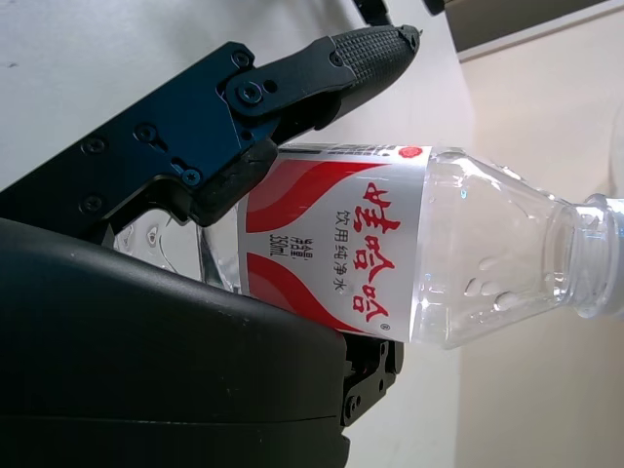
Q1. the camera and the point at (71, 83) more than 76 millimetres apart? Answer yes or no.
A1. Yes

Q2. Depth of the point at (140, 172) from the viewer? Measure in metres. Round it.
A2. 0.07 metres

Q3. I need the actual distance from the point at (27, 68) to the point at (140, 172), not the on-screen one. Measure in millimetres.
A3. 118 millimetres

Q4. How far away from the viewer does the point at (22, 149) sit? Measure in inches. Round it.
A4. 6 inches

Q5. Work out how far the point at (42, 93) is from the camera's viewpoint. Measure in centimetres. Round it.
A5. 15 centimetres

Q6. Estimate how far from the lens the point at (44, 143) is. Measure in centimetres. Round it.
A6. 15 centimetres

